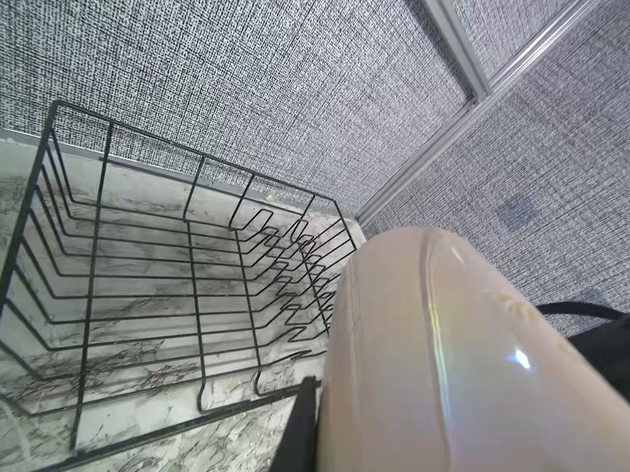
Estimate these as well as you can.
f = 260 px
Question: hey which is further back, the spot at pixel column 298, row 98 or the spot at pixel column 202, row 259
(A) the spot at pixel column 202, row 259 (B) the spot at pixel column 298, row 98
Answer: B

Question: At what distance from the camera does the spot at pixel column 578, row 191 appear?
(A) 305 millimetres (B) 952 millimetres (C) 539 millimetres (D) 1683 millimetres
Answer: C

Question: How far off is the spot at pixel column 617, row 344 from whoever took this picture?
(A) 162 millimetres (B) 21 millimetres (C) 82 millimetres (D) 41 millimetres
Answer: A

Question: Roughly how far is the spot at pixel column 621, row 377 from the spot at pixel column 586, row 264 in the actual scene?
(A) 937 millimetres (B) 507 millimetres (C) 274 millimetres (D) 1731 millimetres
Answer: B

Question: I'm checking: the spot at pixel column 621, row 377 further than 100 millimetres from the camera?
(A) No (B) Yes
Answer: B

Question: distance from camera to the spot at pixel column 586, row 264?
(A) 1727 millimetres (B) 520 millimetres (C) 285 millimetres (D) 947 millimetres
Answer: B

